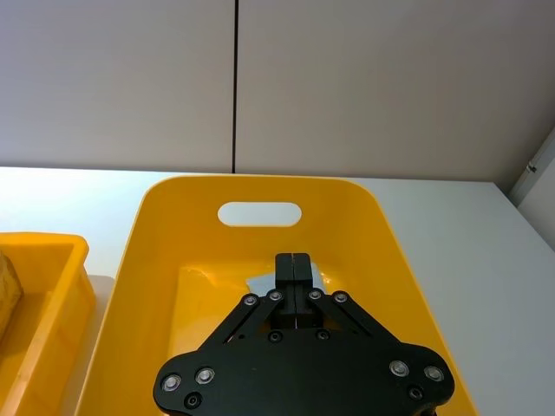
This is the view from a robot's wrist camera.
1. Pick the nearer of the surface at <490, 81> and the surface at <147, 172>.
The surface at <490, 81>.
2. Of the surface at <252, 237> and the surface at <392, 164>, which lies nearer to the camera?
The surface at <252, 237>.
3. Compared with the surface at <170, 196>, is the surface at <338, 118> closer to the camera?
Nope.
4. Is the surface at <494, 139> less than 60 cm from the camera?
Yep.
5. Judging from the image, how far is the surface at <490, 81> from the surface at <170, 196>?
40.2 cm.
